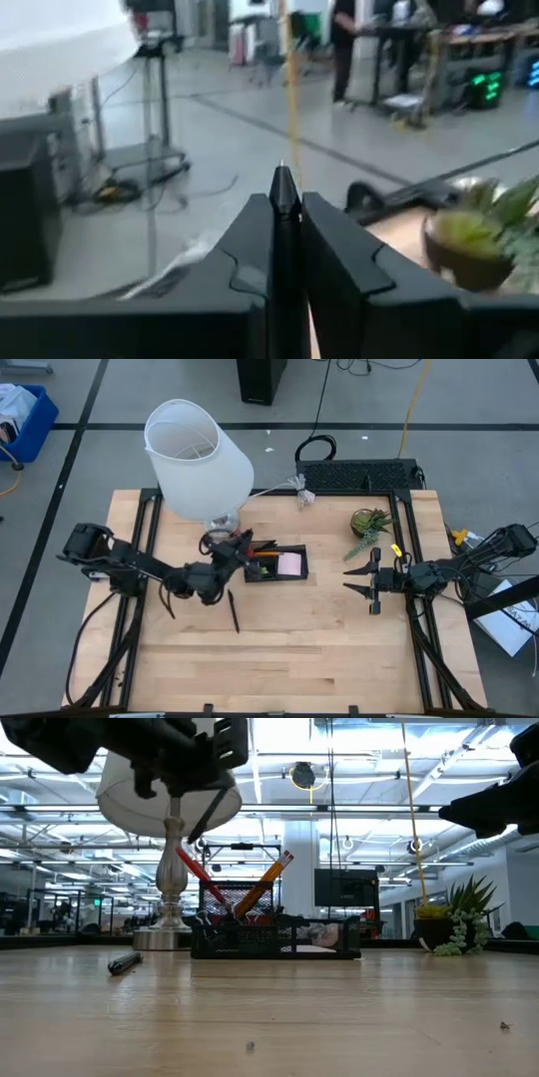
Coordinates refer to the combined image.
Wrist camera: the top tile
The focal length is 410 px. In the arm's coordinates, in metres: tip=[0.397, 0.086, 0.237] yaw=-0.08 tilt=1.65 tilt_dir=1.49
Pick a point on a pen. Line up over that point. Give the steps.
Pen: at (284, 185)
Where the gripper would land: (279, 207)
Offset right in the picture ~ 0.000 m
Offset up in the picture ~ -0.002 m
Picture right, in the arm's axes = (cos(yaw), sin(yaw)) = (cos(-0.08), sin(-0.08)) = (0.997, -0.080)
Picture up, in the arm's axes = (-sin(yaw), cos(yaw)) = (0.080, 0.997)
Move = offset right * picture right + offset up * picture up = 0.000 * (0.997, -0.080) + (-0.002) * (0.080, 0.997) = (0.000, -0.002) m
Goal = tip + move = (0.397, 0.086) + (0.000, -0.002) = (0.397, 0.084) m
Length of the move = sqrt(0.000**2 + (-0.002)**2) = 0.002 m
Already lined up (within 0.02 m)? 0.002 < 0.02, so yes
